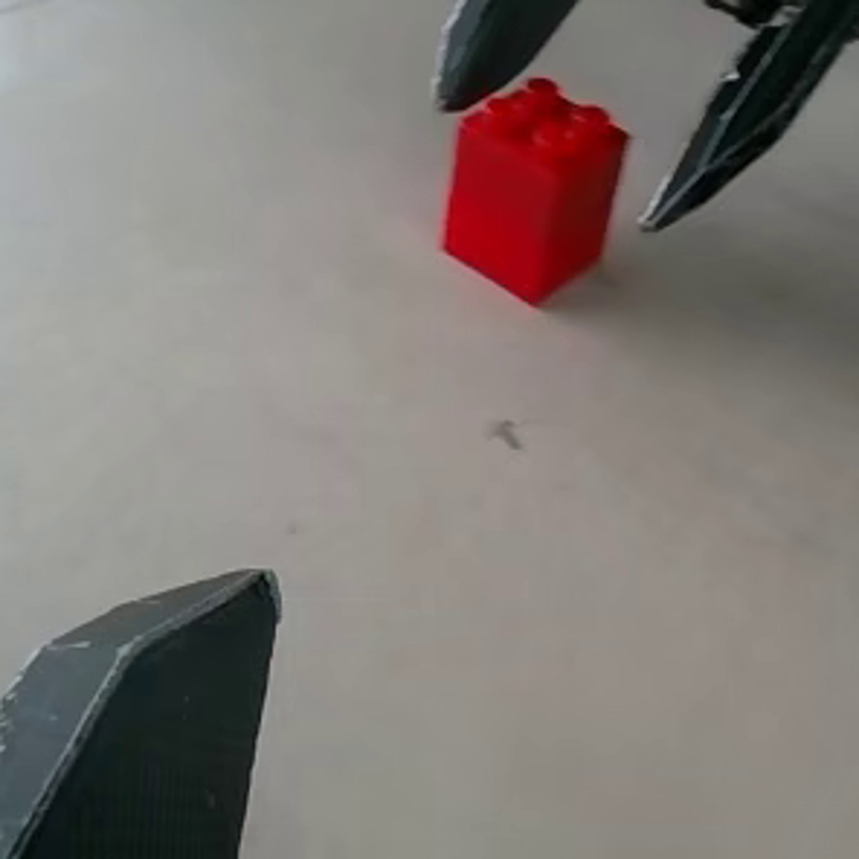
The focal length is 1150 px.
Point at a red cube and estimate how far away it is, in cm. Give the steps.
Pixel: (532, 190)
Endpoints: (507, 288), (553, 81)
Size in pixels = √((553 - 507)² + (288 - 81)²) = 212 px
True size ≈ 4.8 cm
Depth = focal length · true size / size in pixels = 1150 · 4.8 / 212 = 26.0 cm
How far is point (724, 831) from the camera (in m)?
0.185
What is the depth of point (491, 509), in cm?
22.2
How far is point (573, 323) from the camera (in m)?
0.263
